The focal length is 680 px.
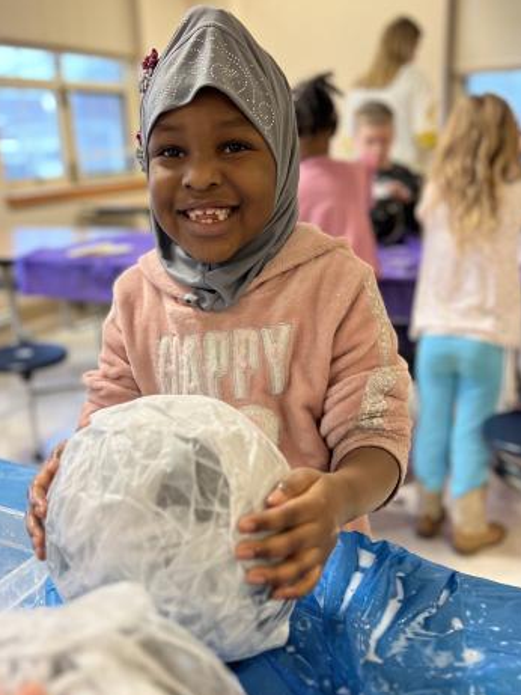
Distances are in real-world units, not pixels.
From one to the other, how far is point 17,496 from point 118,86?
5602 mm

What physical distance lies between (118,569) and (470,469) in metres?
1.79

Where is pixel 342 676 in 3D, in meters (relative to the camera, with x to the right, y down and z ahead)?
(0.08, 0.31, 0.63)

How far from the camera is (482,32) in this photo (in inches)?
218

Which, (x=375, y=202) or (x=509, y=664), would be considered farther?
(x=375, y=202)

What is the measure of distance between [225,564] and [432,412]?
1.76 meters

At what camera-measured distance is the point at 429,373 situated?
7.10 feet

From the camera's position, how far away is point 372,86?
371cm

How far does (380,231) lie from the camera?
9.32ft

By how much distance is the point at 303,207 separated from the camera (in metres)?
2.07

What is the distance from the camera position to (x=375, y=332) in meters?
0.89

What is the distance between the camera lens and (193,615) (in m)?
0.56

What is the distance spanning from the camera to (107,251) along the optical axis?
2.98 metres

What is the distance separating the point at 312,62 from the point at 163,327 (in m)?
5.78

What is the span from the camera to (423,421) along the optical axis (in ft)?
7.35

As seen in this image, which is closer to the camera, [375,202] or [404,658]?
[404,658]

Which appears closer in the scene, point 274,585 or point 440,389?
point 274,585

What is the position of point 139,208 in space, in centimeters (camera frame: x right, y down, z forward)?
(-95, -108, 529)

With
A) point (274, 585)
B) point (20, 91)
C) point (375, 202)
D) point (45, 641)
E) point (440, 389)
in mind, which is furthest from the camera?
point (20, 91)

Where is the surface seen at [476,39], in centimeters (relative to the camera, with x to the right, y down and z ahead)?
(174, -247, 559)

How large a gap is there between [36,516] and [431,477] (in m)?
1.81

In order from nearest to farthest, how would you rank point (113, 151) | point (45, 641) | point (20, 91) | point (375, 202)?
point (45, 641), point (375, 202), point (20, 91), point (113, 151)

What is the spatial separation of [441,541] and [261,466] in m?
1.84
